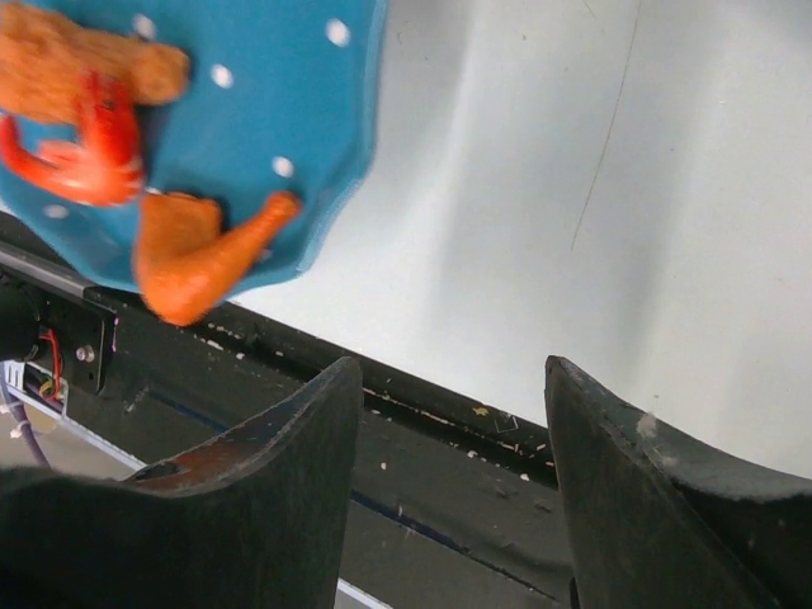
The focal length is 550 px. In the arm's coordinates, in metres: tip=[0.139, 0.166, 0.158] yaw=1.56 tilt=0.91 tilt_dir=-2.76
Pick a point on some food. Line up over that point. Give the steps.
Food: pixel (33, 60)
Spot straight below the gripper: (581, 322)
Offset right in the image ≈ -0.143 m
Offset up in the image ≈ 0.097 m
Image right, in the arm's axes = (cos(yaw), sin(yaw)) = (cos(1.56), sin(1.56)) = (0.011, 1.000)
Image up, in the arm's axes = (-sin(yaw), cos(yaw)) = (-1.000, 0.011)
Move = offset right × image right + offset up × image up = -0.143 × (0.011, 1.000) + 0.097 × (-1.000, 0.011) = (-0.099, -0.142) m
New position = tip + move = (0.139, 0.166) + (-0.099, -0.142) = (0.040, 0.024) m
Distance to move = √((-0.099)² + (-0.142)²) = 0.173 m
Lined up already (within 0.02 m)? 0.173 ≥ 0.02, so no
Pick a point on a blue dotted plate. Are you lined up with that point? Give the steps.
Blue dotted plate: pixel (273, 113)
Spot straight below the gripper: (581, 322)
Offset right in the image ≈ -0.074 m
Offset up in the image ≈ 0.080 m
Image right, in the arm's axes = (cos(yaw), sin(yaw)) = (cos(1.56), sin(1.56)) = (0.011, 1.000)
Image up, in the arm's axes = (-sin(yaw), cos(yaw)) = (-1.000, 0.011)
Move = offset right × image right + offset up × image up = -0.074 × (0.011, 1.000) + 0.080 × (-1.000, 0.011) = (-0.081, -0.073) m
New position = tip + move = (0.139, 0.166) + (-0.081, -0.073) = (0.058, 0.093) m
Distance to move = √((-0.081)² + (-0.073)²) = 0.109 m
Lined up (within 0.02 m)? 0.109 ≥ 0.02, so no
